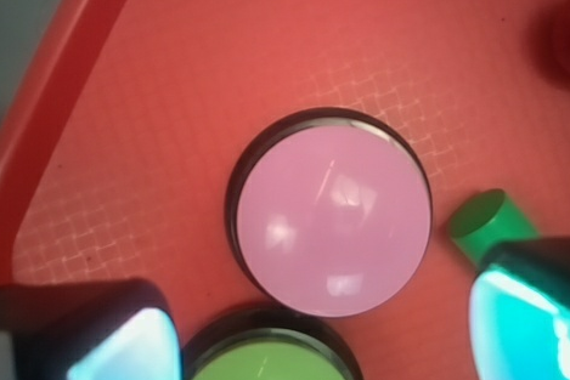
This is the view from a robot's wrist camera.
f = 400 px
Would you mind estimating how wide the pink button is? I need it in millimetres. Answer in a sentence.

The pink button has a width of 70 millimetres.

